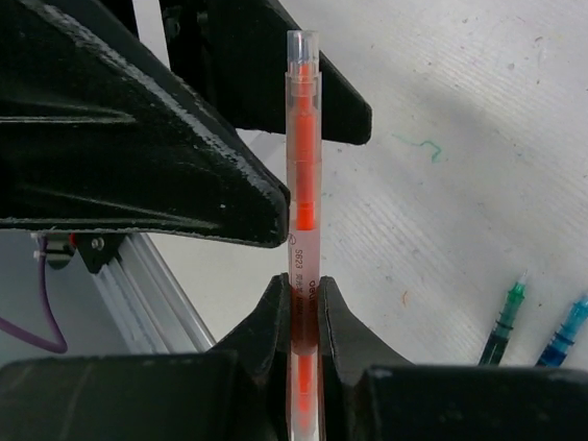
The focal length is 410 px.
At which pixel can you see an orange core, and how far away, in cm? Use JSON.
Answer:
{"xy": [300, 168], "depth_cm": 11.4}

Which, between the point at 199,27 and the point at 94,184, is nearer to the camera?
the point at 94,184

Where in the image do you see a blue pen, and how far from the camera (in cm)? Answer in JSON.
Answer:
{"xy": [569, 329], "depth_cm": 19.8}

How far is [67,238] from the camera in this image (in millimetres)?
479

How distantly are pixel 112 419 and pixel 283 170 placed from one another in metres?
0.286

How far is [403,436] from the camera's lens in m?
0.030

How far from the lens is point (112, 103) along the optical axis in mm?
82

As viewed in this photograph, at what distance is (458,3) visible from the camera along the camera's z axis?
24.4cm

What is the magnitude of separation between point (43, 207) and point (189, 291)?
279mm

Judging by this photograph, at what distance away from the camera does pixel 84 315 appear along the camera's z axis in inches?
17.85

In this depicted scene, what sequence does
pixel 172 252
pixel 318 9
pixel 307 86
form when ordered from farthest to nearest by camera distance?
pixel 172 252
pixel 318 9
pixel 307 86

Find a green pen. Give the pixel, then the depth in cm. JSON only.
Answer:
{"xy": [504, 324], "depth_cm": 21.6}

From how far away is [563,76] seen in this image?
8.28 inches

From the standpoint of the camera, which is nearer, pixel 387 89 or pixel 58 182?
pixel 58 182

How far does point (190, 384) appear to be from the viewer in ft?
0.110

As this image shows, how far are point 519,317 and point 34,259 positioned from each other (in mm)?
546

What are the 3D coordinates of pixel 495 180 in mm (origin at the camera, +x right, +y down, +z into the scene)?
(114, -22, 227)

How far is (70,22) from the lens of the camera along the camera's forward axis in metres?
0.074

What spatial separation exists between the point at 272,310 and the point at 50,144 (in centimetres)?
6.4

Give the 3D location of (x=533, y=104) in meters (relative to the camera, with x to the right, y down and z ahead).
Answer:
(0.131, -0.064, 0.218)
